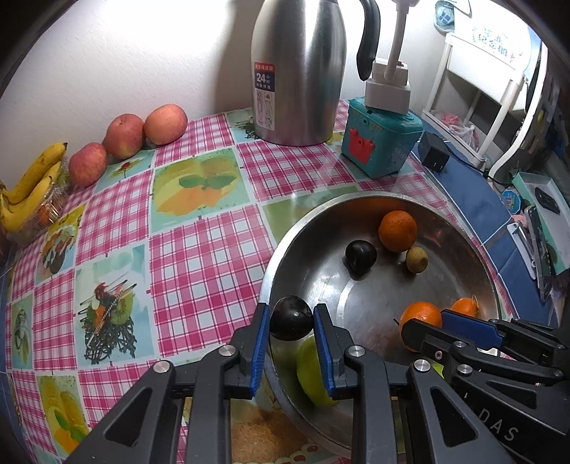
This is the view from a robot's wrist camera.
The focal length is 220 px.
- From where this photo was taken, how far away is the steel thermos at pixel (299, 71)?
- around 192 millimetres
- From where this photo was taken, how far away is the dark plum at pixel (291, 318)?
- around 117 millimetres
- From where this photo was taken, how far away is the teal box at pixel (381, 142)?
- around 207 millimetres
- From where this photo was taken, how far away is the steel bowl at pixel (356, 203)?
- around 193 millimetres
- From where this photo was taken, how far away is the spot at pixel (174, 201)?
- around 222 millimetres
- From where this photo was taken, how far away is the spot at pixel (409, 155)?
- around 297 millimetres
